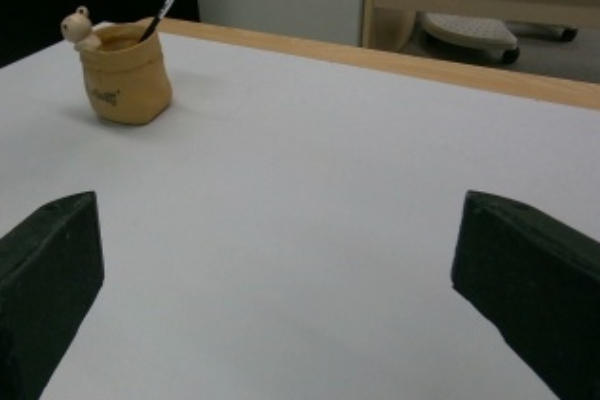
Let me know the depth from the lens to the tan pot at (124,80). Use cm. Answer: 37.3 cm
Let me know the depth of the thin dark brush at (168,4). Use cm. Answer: 37.3 cm
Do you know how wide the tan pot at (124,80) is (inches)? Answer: 3.1 in
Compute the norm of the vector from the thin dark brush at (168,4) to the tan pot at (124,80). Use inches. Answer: 3.1 in
